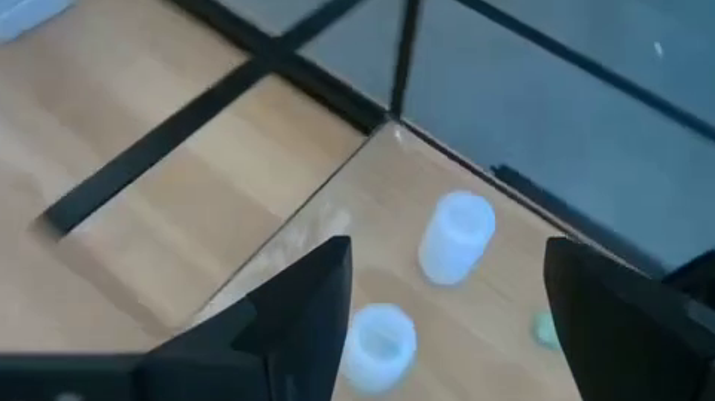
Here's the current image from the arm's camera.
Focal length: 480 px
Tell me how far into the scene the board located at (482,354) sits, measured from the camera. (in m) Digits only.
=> 0.269
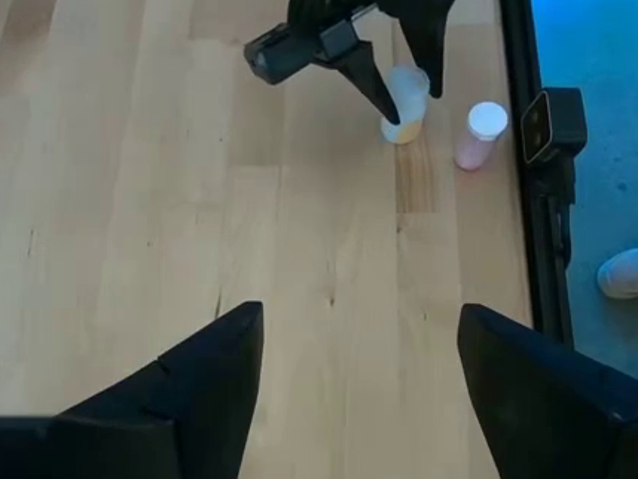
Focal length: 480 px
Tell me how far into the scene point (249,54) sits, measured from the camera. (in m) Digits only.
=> 0.295
